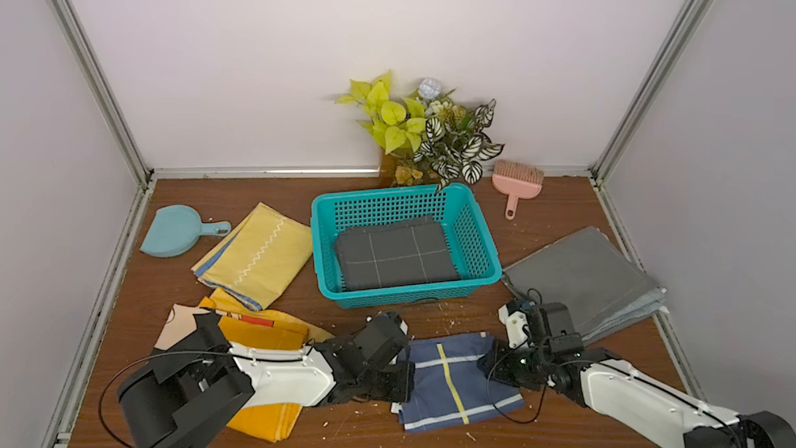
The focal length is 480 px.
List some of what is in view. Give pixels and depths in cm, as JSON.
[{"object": "dark grey checked pillowcase", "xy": [413, 250], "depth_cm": 106.7}, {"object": "olive yellow zigzag pillowcase", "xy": [253, 262], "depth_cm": 105.0}, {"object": "teal plastic perforated basket", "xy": [429, 241], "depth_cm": 107.5}, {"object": "artificial potted plant", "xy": [415, 152], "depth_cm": 93.2}]
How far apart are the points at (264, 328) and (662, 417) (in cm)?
66.0
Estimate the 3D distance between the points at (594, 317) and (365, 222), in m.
0.51
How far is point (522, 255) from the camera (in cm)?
103.1
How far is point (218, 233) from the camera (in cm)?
109.5
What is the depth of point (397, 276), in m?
1.02
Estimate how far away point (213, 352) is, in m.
0.50
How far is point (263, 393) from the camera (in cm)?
53.1
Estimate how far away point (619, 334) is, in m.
0.95
